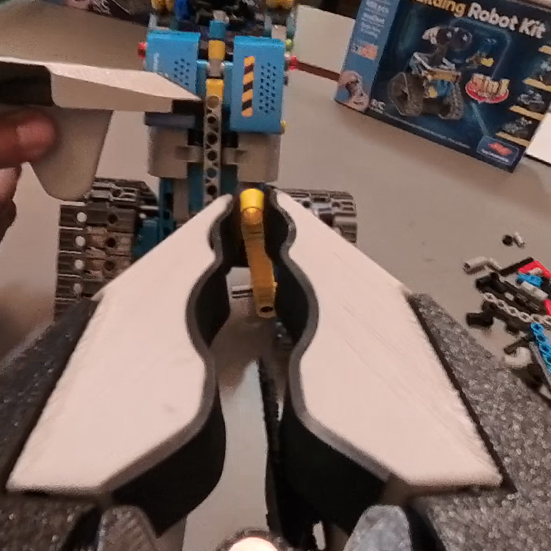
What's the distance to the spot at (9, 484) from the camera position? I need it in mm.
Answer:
64 mm.
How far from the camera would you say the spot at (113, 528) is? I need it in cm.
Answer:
5.9 cm.
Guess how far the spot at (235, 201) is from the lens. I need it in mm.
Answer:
130 mm.
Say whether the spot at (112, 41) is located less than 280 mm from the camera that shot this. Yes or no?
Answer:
No.
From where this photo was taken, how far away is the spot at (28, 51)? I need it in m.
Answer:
0.511 m.
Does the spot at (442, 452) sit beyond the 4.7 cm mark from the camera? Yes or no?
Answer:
Yes.
